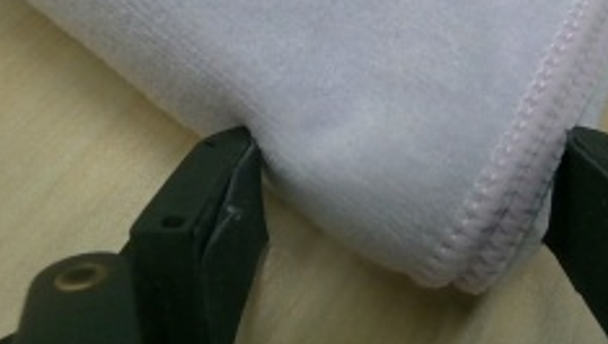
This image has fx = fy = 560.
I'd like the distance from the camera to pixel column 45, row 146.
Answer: ~11.3 centimetres.
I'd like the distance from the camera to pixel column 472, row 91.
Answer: ~9.2 centimetres.
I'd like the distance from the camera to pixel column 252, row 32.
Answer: ~9.4 centimetres.
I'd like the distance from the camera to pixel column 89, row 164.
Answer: ~11.3 centimetres.
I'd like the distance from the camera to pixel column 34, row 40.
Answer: ~12.1 centimetres.
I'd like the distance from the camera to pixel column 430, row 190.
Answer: ~8.7 centimetres.
